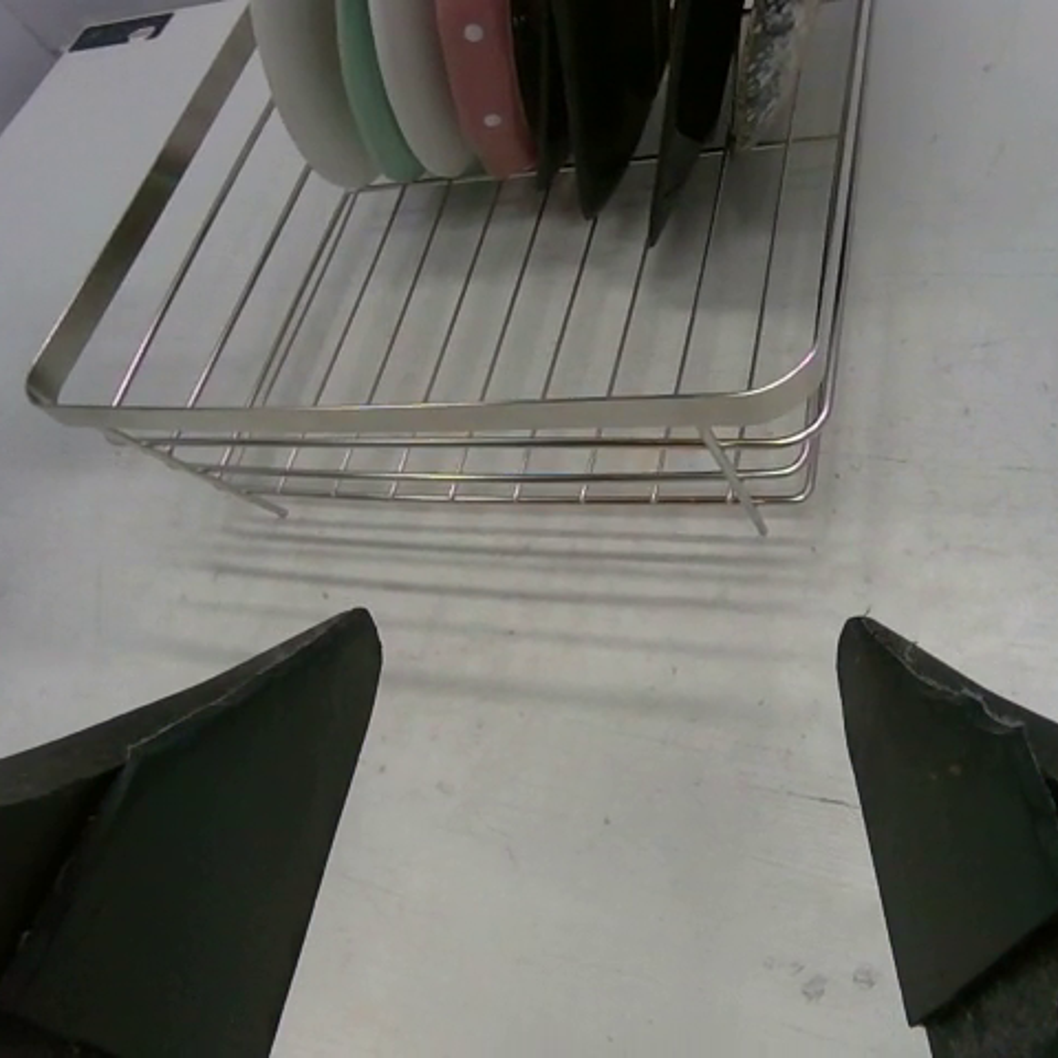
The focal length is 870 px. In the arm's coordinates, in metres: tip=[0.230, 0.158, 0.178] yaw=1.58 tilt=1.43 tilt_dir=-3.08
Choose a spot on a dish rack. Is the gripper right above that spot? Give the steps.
Dish rack: at (437, 340)
Going straight down, the gripper lands at: (774, 837)
Error right in the image ≈ -0.153 m
Error up in the image ≈ 0.248 m
Image right, in the arm's axes = (cos(yaw), sin(yaw)) = (cos(1.58), sin(1.58)) = (-0.009, 1.000)
Image up, in the arm's axes = (-sin(yaw), cos(yaw)) = (-1.000, -0.009)
Move = error right × image right + error up × image up = -0.153 × (-0.009, 1.000) + 0.248 × (-1.000, -0.009) = (-0.247, -0.155) m
Target = tip + move = (0.230, 0.158) + (-0.247, -0.155) = (-0.017, 0.003) m
Distance to move = √((-0.247)² + (-0.155)²) = 0.292 m
Lined up (within 0.02 m)? 0.292 ≥ 0.02, so no
